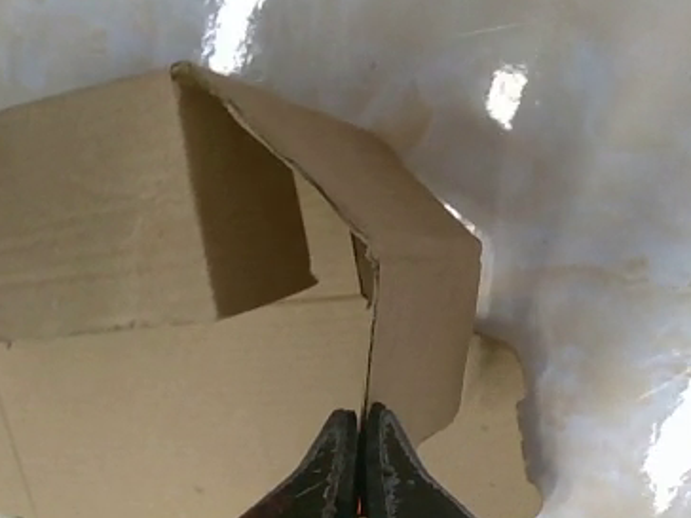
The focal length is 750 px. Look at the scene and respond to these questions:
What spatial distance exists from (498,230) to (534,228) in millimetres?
10

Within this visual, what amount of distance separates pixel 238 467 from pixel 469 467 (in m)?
0.088

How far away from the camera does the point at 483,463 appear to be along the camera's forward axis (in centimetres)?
22.9

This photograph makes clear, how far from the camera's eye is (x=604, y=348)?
21.2 centimetres

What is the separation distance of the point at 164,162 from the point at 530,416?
13.7cm

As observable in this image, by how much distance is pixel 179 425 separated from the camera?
0.899 feet

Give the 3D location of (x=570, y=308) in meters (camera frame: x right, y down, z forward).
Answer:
(0.066, 0.014, 0.213)

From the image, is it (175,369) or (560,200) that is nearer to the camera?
(560,200)

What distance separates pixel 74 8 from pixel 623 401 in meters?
0.215

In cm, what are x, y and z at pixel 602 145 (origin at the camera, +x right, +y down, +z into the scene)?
(7.0, -3.1, 20.1)

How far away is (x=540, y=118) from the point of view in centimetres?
20.6

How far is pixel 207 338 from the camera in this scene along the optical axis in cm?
26.1

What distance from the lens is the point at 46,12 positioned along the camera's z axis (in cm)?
25.9

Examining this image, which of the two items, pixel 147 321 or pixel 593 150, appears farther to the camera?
pixel 593 150

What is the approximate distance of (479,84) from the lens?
8.29 inches

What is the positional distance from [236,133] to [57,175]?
1.49 inches

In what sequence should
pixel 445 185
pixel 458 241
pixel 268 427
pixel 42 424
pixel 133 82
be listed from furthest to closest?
pixel 42 424 → pixel 268 427 → pixel 445 185 → pixel 458 241 → pixel 133 82

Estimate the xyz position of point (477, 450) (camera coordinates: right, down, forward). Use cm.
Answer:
(4.2, 6.0, 22.9)

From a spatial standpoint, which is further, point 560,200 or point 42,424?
point 42,424

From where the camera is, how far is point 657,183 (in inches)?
7.78

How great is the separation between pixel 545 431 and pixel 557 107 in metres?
0.097

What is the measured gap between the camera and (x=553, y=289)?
21.4cm

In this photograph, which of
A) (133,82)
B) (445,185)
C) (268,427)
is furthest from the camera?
(268,427)
